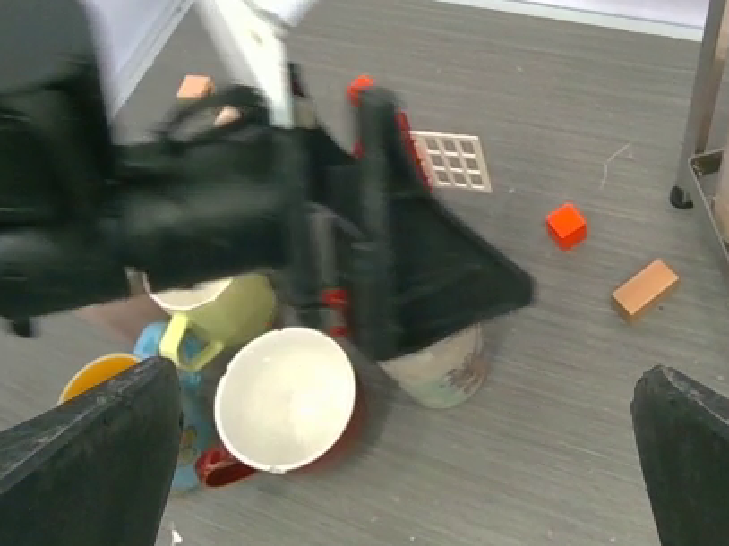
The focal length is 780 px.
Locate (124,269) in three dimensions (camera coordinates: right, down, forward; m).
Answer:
(-0.087, -0.001, 0.290)

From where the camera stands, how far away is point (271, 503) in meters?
0.633

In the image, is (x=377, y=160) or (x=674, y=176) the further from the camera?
(x=674, y=176)

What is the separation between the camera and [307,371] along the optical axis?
62.3 centimetres

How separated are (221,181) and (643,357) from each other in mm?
425

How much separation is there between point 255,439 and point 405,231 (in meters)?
0.351

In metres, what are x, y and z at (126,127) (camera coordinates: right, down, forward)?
(-0.263, -0.161, 0.888)

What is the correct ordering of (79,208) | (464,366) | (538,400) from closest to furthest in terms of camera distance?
(79,208) < (464,366) < (538,400)

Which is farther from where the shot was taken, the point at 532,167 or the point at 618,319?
the point at 532,167

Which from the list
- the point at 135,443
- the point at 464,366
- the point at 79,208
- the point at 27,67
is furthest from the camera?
the point at 464,366

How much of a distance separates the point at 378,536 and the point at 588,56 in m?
0.498

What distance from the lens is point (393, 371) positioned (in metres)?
0.547

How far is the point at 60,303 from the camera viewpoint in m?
0.290

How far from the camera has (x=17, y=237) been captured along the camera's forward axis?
0.271 meters

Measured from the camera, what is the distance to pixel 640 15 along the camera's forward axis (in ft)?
2.521

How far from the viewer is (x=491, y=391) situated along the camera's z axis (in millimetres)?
626

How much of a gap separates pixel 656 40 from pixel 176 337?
20.98 inches

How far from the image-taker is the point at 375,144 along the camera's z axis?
0.881 ft

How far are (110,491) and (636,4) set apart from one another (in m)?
0.780

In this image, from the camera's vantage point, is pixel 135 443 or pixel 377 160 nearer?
pixel 135 443

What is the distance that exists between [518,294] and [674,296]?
35.1 cm

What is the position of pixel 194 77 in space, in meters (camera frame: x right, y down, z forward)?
(-0.182, -0.210, 0.856)

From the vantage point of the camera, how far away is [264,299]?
672mm
